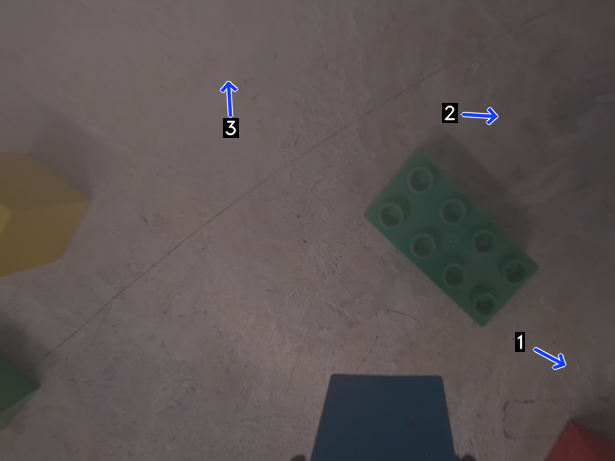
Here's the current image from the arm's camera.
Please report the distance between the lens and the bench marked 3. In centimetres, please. Its depth is about 17 centimeters.
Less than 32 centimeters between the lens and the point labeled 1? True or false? True.
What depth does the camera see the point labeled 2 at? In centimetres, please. I'd estimate 15 centimeters.
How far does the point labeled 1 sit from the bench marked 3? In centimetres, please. The distance is about 18 centimeters.
